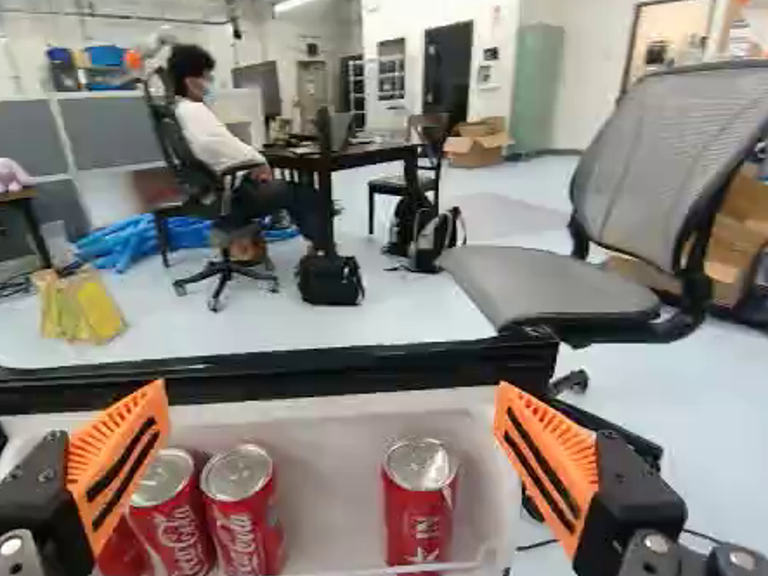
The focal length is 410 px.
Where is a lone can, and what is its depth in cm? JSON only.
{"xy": [420, 510], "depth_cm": 29.5}
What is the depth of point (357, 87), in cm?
733.8
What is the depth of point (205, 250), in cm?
333.3
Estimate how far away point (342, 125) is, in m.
2.30
